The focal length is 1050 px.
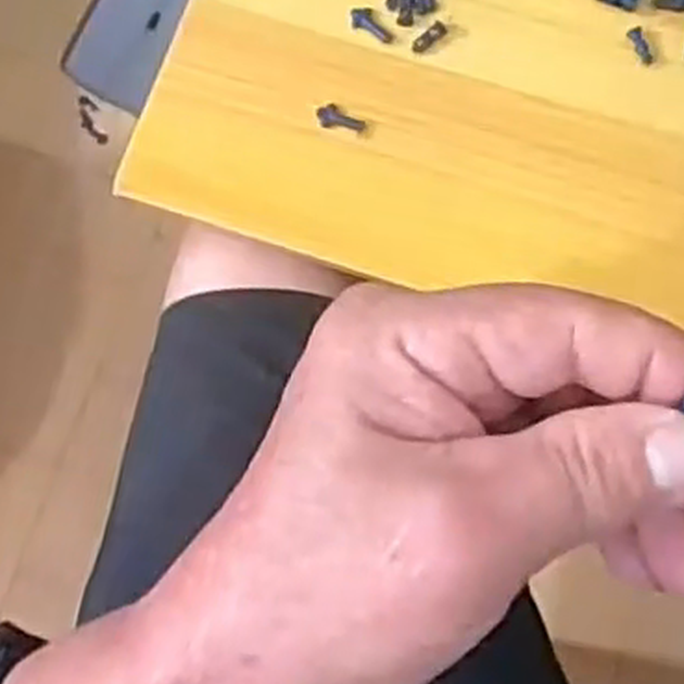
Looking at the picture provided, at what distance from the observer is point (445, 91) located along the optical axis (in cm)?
43.4

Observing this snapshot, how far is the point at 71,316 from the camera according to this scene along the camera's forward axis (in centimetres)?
100.8

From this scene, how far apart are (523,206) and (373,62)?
8.9cm

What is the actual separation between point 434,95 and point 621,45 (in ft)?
0.271

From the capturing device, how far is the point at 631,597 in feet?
2.894

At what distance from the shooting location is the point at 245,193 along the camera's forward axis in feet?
1.413

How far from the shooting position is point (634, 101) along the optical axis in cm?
41.9

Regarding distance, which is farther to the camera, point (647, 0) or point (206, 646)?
point (647, 0)

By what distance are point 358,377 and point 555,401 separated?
45 millimetres

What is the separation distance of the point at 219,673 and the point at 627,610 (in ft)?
2.414

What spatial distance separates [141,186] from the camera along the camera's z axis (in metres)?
0.435

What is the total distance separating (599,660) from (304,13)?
63.9 centimetres

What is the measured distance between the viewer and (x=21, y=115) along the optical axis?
3.427 ft

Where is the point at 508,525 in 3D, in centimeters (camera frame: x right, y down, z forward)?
(3.1, 3.4, 19.9)

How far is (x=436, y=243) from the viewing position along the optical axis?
430 mm

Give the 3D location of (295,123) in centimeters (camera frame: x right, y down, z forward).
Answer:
(-1.9, -9.1, 43.4)

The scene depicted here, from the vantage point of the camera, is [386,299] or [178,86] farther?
[178,86]

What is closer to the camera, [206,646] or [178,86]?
[206,646]

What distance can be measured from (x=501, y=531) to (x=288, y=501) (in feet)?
0.138

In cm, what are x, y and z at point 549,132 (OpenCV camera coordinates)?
(8.7, -8.8, 42.6)

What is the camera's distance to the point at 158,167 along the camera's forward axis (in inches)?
17.06
